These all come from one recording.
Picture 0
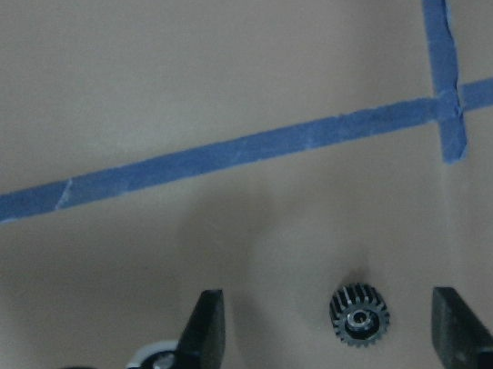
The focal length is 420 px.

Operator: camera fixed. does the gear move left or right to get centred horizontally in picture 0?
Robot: left
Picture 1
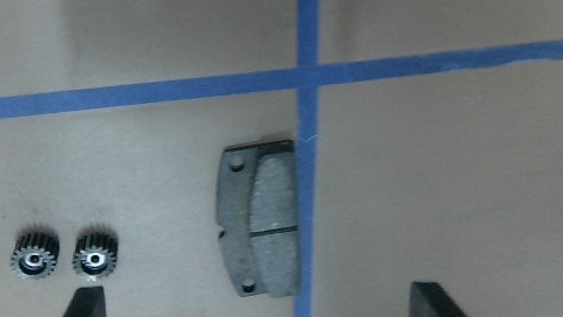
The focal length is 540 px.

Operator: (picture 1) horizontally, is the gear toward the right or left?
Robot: left
